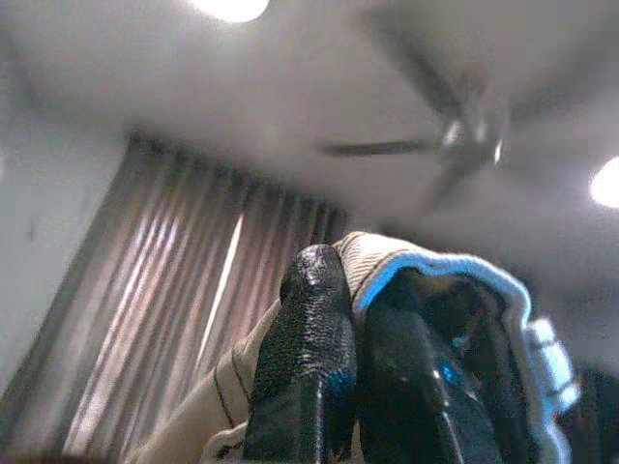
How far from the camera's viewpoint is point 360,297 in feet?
0.246

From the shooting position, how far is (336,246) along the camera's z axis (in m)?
0.097

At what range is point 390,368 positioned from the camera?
0.060 m

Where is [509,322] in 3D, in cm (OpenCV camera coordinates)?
(4.5, 2.0, 9.1)

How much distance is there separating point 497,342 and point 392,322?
0.040 m

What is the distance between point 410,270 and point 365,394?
30 millimetres

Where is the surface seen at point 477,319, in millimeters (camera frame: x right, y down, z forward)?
(38, 20, 91)

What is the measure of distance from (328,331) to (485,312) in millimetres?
46

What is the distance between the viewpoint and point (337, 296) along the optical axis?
7.2 cm

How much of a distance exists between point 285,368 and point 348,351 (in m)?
0.010

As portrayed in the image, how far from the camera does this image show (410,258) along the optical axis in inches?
3.26

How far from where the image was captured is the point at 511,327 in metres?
0.091

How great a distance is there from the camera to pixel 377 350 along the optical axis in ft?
0.211

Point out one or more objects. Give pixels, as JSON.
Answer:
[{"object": "fan", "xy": [456, 145]}, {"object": "curtain", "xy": [185, 318]}]

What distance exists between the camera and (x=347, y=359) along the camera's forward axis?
0.201 ft
